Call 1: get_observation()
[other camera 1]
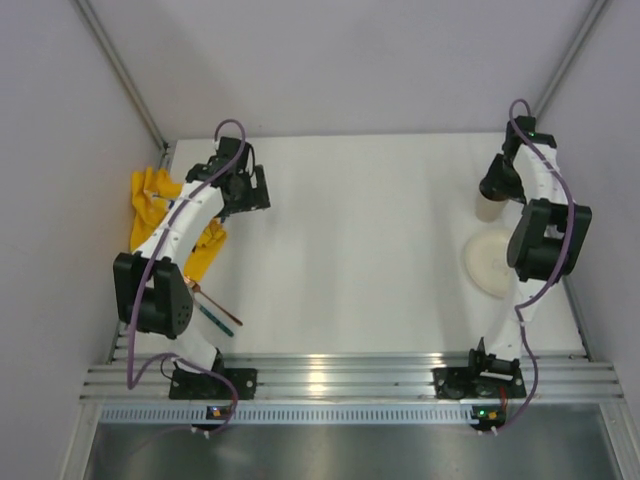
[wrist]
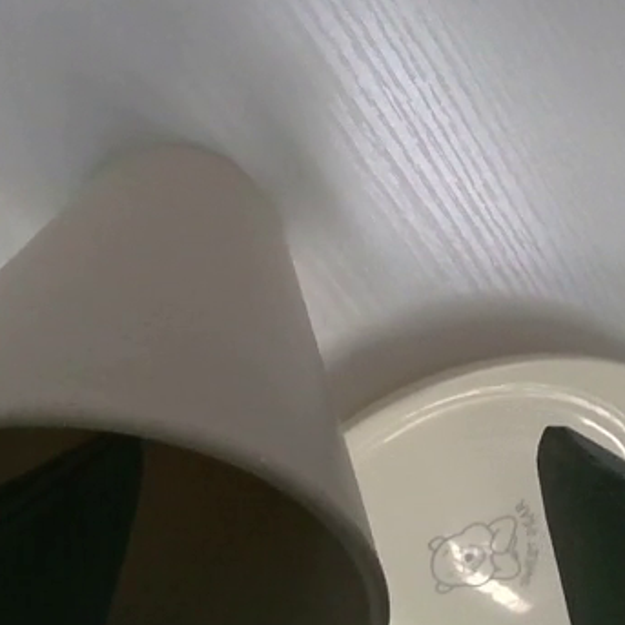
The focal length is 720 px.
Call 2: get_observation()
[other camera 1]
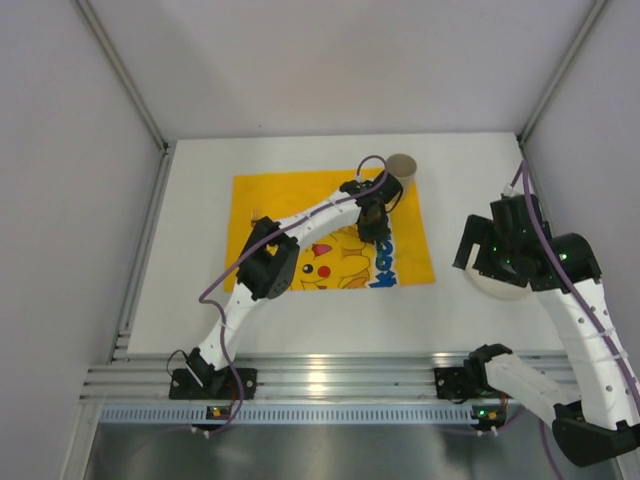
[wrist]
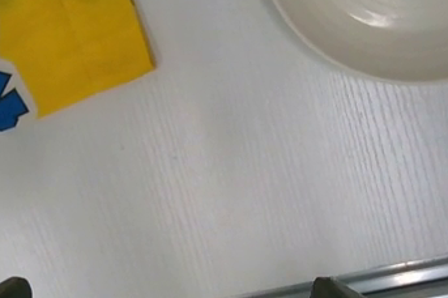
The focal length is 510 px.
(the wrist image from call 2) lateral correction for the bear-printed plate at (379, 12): Right
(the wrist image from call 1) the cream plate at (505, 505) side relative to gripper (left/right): Right
